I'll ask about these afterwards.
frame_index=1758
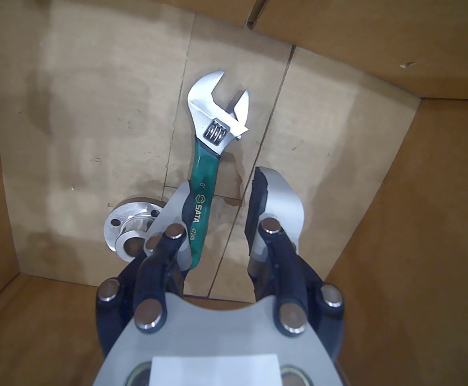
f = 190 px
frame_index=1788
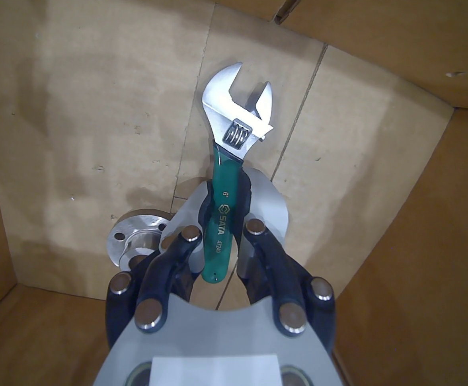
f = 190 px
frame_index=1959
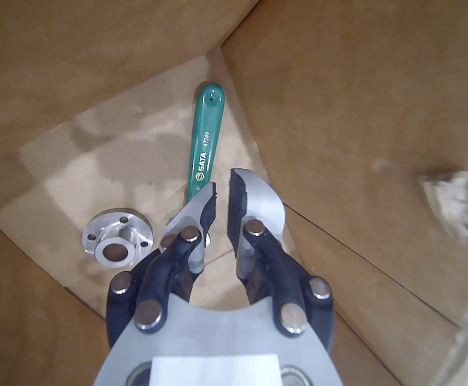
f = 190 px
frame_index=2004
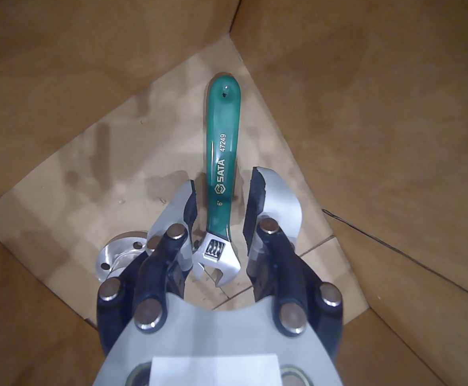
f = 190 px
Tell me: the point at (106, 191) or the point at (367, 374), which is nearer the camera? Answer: The point at (106, 191).
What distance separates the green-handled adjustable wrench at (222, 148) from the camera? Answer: ~126 mm.
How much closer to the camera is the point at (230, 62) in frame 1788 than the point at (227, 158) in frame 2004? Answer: 32 mm.
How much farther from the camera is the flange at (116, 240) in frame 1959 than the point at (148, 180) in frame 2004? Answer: 39 mm.
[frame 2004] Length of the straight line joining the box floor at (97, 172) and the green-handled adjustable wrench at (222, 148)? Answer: ~88 mm.
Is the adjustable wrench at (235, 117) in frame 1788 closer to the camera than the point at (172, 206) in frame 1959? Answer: Yes.
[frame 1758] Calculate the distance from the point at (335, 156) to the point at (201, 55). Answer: ~119 mm.
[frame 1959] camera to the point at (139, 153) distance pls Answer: ~175 mm.
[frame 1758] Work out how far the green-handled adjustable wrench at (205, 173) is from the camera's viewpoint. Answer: ~128 mm.
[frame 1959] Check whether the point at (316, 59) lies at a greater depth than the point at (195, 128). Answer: No.
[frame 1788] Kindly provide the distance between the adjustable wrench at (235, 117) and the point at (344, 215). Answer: ~113 mm.
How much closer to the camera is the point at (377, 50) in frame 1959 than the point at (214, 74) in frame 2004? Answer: 49 mm.
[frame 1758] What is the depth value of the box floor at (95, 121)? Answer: ~114 mm.
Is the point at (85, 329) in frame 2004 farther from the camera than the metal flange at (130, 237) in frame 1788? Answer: Yes.
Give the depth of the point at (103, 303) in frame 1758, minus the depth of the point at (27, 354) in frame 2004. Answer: -41 mm.
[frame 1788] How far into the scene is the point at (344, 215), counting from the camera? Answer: ~149 mm.
